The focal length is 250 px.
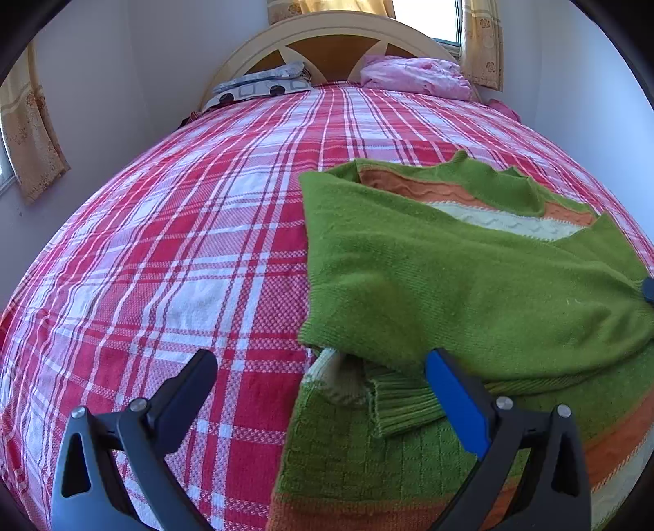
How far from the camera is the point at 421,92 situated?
82.0 cm

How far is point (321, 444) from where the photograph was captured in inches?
3.28

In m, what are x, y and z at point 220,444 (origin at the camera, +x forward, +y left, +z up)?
(0.092, 0.045, -0.077)

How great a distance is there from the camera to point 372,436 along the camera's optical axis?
0.287ft

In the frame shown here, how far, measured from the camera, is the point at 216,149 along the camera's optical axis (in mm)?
386

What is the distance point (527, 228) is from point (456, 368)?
0.607 feet

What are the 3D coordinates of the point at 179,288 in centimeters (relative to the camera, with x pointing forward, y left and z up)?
(16.2, 10.0, -0.7)

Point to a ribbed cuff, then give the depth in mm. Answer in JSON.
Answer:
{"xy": [403, 404], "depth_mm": 92}

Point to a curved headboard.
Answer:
[327, 45]

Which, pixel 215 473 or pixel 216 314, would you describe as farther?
pixel 216 314

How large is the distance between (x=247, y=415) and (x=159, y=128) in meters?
2.058

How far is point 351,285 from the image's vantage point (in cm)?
11.1

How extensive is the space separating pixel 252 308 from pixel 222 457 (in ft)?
0.284

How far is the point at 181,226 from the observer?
218 mm

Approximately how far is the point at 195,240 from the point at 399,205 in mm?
169

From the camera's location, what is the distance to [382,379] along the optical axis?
0.099 m

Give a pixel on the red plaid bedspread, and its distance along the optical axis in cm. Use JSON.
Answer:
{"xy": [184, 266], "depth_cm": 17.8}

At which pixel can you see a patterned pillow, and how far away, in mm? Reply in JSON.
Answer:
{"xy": [262, 84], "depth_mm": 968}

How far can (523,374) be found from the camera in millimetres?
80

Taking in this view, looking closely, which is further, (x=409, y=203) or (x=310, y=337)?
(x=409, y=203)

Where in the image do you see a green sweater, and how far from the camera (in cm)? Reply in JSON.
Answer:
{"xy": [462, 278], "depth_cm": 11.9}

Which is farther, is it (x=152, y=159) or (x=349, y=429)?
(x=152, y=159)
